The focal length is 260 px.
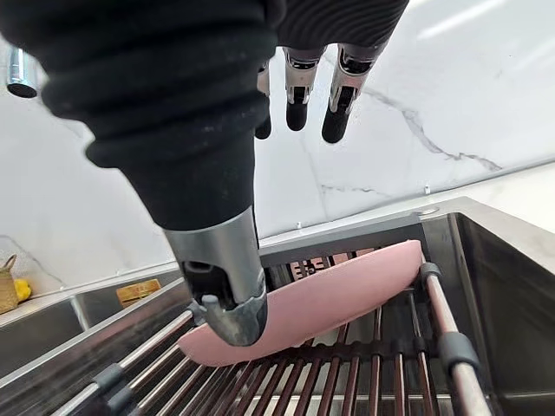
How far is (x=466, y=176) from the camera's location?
364mm

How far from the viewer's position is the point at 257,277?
0.232 ft

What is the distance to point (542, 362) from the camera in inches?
4.43

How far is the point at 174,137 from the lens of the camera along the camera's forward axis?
1.87 inches

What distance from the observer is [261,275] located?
7.4cm

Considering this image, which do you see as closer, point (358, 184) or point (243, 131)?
point (243, 131)

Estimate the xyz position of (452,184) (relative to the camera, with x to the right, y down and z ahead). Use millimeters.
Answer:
(254, -47, 373)

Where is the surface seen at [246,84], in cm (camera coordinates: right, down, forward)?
(-0.4, -2.1, 4.1)

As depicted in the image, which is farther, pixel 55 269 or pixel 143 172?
pixel 55 269

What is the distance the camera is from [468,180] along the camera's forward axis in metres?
0.36

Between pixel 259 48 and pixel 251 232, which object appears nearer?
pixel 259 48

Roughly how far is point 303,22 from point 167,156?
0.05 metres

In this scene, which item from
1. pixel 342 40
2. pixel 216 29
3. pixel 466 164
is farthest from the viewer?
pixel 466 164

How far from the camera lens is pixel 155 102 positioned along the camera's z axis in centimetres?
4.8

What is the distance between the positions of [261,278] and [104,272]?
0.68 m

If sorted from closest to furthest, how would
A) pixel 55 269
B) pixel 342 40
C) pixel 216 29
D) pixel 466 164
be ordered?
pixel 216 29
pixel 342 40
pixel 466 164
pixel 55 269

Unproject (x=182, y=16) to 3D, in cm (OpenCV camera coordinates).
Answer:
(-1.3, -3.0, 3.9)

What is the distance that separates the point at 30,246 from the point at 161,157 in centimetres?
85.6

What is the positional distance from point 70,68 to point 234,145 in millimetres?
33

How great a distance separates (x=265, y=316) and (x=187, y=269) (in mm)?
31

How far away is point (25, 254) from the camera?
678 millimetres

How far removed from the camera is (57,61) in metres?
0.05

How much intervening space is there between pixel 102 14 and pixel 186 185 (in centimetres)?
2.9
